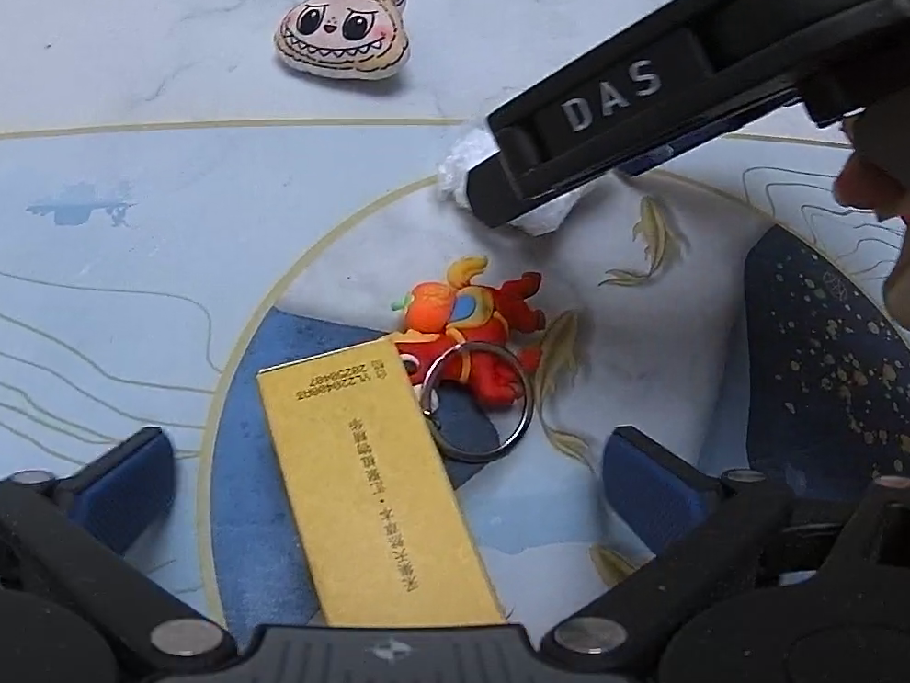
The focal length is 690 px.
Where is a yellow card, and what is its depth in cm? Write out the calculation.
Location: (380, 485)
Opposite edges: (294, 522), (448, 476)
Size in pixels = √((448 - 294)² + (522 - 476)²) = 161 px
Real size ≈ 3.1 cm
Depth = focal length · real size / size in pixels = 690 · 3.1 / 161 = 13.3 cm
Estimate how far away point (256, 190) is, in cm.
22.3
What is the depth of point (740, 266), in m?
0.225
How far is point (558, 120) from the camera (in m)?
0.136
